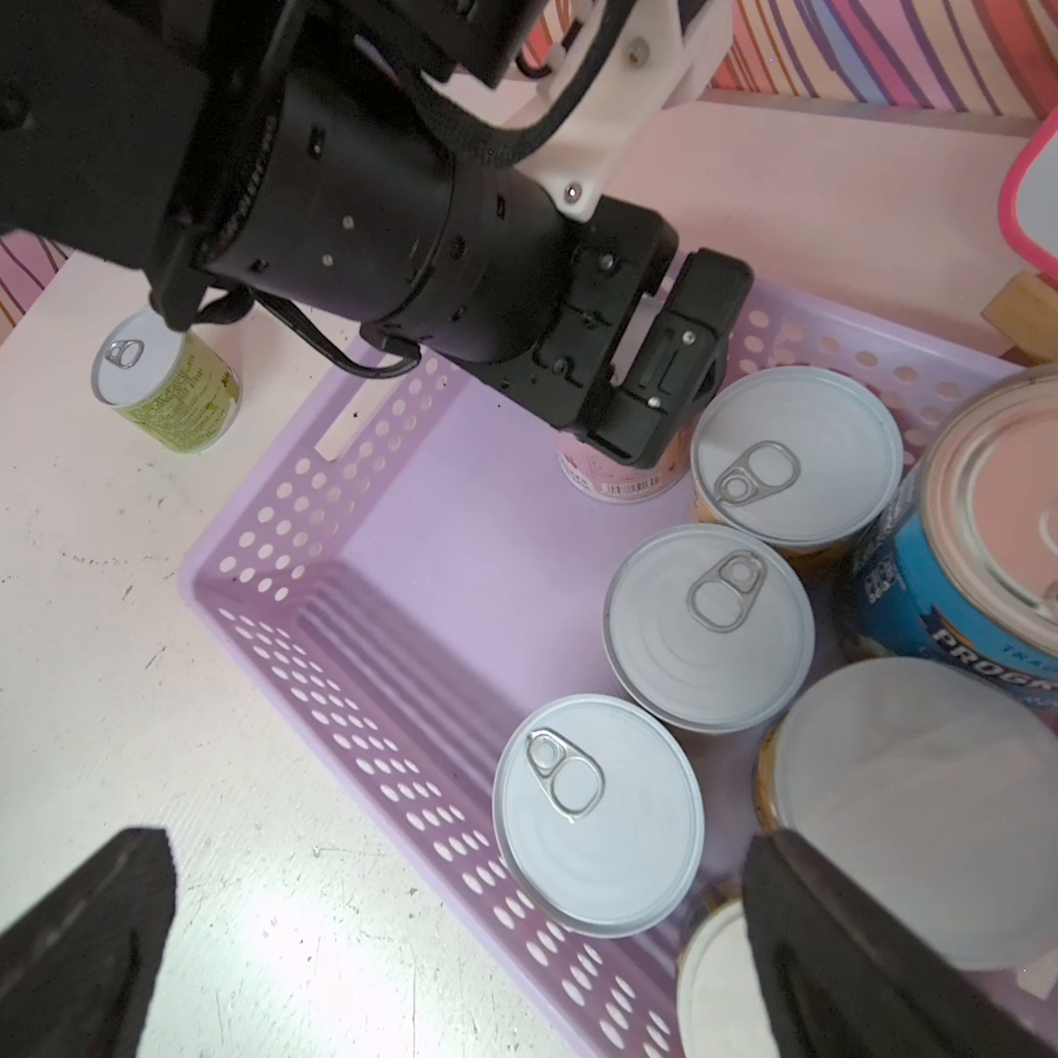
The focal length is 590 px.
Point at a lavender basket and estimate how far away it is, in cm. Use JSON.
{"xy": [399, 570], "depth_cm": 35.0}
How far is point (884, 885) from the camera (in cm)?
16.7
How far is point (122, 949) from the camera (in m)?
0.08
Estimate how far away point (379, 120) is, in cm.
14.5
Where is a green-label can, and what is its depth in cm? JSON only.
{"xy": [164, 380], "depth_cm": 38.8}
